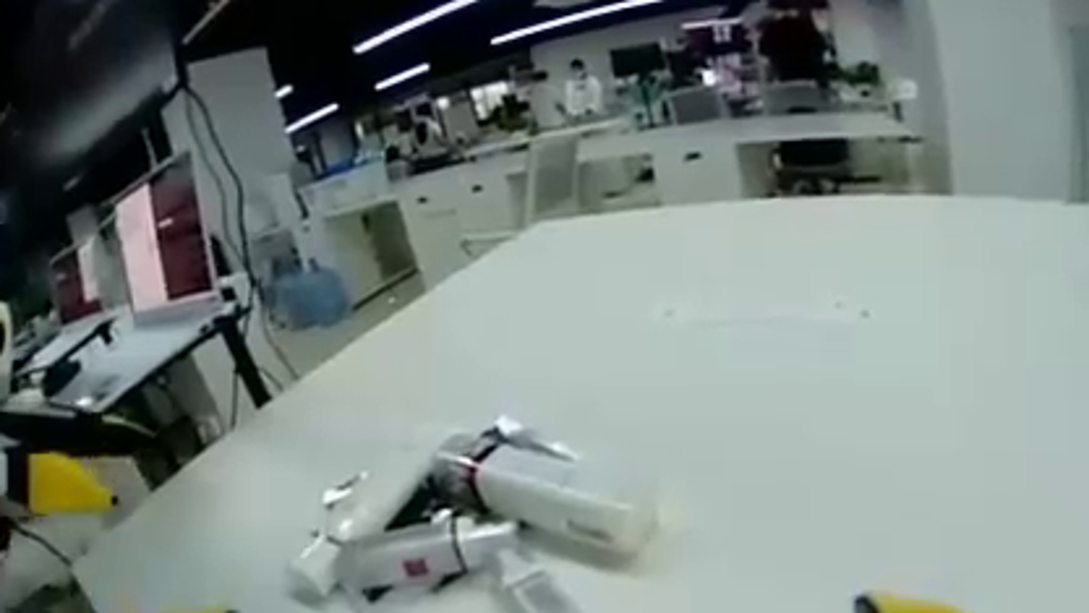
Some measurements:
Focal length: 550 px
**Width across the white bottle at (570, 499), please. Use meters.**
~0.046 metres

